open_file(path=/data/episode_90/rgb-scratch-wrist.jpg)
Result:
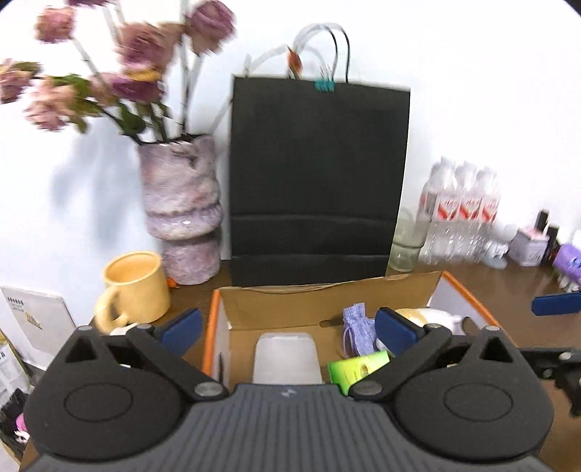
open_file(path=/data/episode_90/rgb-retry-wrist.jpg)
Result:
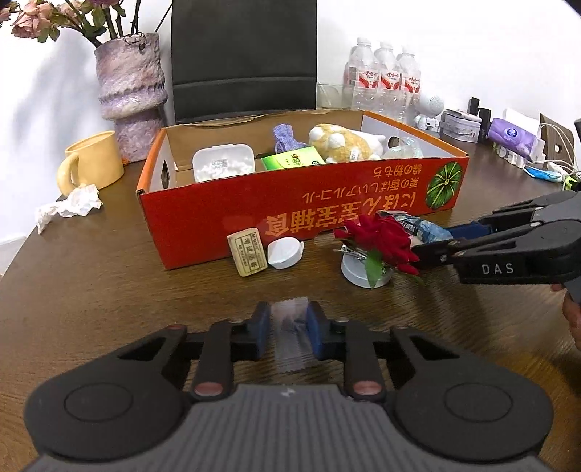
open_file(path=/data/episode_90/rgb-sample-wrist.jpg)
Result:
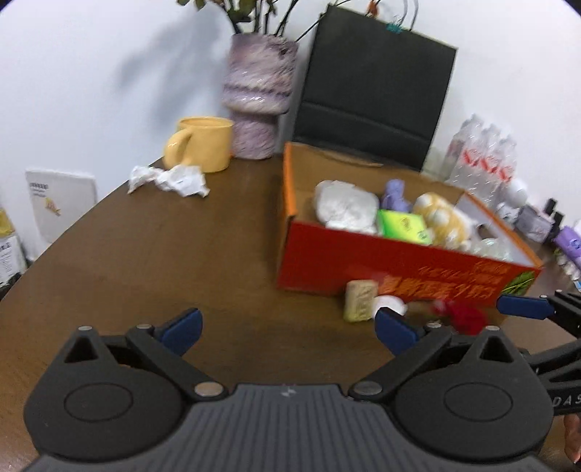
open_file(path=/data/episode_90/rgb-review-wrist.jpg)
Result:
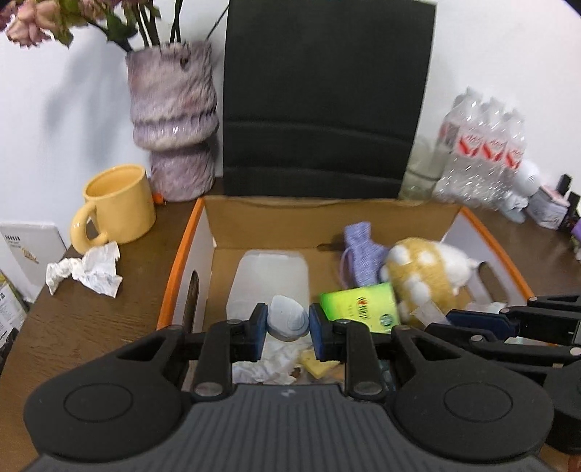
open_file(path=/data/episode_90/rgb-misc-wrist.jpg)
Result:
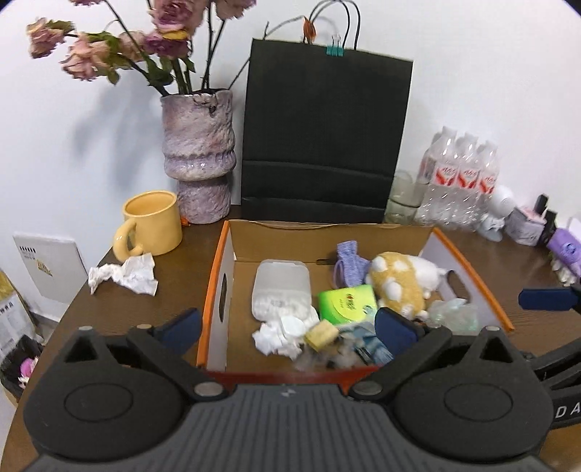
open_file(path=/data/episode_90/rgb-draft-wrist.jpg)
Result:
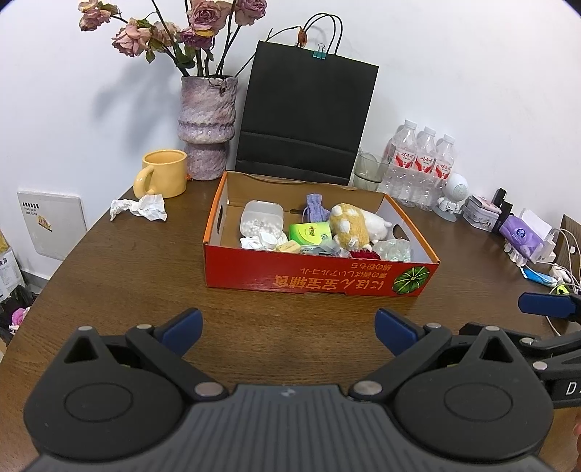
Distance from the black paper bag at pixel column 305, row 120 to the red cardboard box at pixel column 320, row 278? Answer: About 34.6cm, straight-line.
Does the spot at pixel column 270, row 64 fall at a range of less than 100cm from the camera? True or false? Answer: true
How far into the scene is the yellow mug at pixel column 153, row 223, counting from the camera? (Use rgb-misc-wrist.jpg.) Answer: Approximately 37.5cm.
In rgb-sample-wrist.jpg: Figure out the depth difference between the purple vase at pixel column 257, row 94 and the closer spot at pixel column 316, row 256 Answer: Roughly 20.9cm farther from the camera.
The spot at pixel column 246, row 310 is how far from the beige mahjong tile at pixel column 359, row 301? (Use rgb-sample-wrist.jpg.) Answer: The distance is about 9.0cm.
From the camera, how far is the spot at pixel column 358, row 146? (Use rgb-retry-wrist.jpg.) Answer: 29.8cm or so.
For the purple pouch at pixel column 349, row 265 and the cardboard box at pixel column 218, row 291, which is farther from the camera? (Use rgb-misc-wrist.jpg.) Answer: Looks like the purple pouch.
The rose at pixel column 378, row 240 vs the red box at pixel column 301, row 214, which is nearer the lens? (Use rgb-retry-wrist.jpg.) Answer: That's the rose.
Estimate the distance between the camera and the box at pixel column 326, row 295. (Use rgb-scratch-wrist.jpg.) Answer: Its depth is about 34.7cm.
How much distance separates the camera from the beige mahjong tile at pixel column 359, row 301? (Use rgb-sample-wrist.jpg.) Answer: 20.9cm.
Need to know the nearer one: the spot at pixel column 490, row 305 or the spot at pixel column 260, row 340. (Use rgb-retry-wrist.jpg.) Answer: The spot at pixel column 260, row 340, it seems.
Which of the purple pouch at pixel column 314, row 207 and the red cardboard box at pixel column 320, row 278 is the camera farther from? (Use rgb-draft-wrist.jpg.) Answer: The purple pouch is the more distant one.
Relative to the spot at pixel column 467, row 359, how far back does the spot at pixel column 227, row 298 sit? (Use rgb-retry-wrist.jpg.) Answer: Looks like 12.3cm.
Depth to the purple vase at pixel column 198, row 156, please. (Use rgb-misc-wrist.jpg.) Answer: The camera is 40.6cm from the purple vase at pixel column 198, row 156.
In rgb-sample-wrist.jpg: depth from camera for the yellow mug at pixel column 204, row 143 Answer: Approximately 38.0cm.
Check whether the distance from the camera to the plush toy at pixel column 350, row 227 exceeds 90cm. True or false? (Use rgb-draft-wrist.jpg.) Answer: false
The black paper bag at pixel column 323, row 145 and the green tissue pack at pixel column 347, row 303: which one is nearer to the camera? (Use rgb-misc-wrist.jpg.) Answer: Looks like the green tissue pack.
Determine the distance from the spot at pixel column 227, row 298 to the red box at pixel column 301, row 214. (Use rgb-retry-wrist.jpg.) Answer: Roughly 8.7cm.
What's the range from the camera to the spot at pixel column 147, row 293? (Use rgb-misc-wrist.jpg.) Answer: Looks like 33.6cm.
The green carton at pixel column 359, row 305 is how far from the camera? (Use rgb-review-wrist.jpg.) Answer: I'd estimate 22.4cm.
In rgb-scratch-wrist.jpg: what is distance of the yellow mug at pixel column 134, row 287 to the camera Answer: Roughly 32.0cm from the viewpoint.
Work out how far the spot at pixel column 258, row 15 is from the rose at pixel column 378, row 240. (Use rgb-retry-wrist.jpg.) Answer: I'd say 43.4cm.
